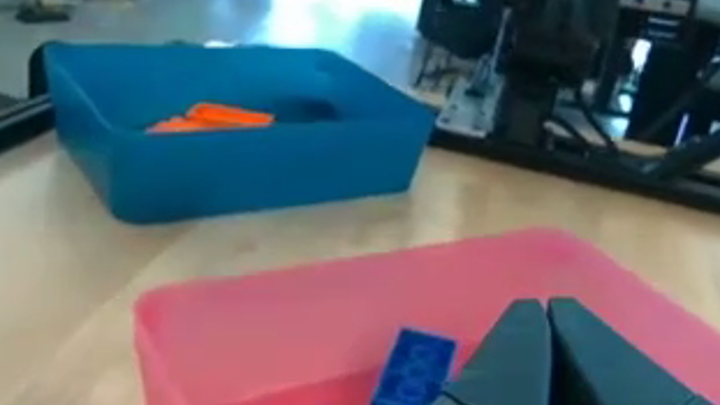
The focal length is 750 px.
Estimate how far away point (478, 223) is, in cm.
59.7
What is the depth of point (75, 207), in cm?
48.7
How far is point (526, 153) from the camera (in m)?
0.725
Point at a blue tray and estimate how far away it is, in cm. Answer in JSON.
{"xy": [336, 151], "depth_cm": 55.0}
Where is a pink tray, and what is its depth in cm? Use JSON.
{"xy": [265, 345], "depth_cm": 35.7}
